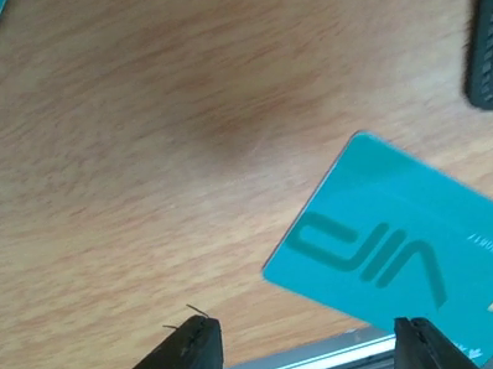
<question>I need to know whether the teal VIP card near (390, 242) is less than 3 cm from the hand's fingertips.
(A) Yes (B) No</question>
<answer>B</answer>
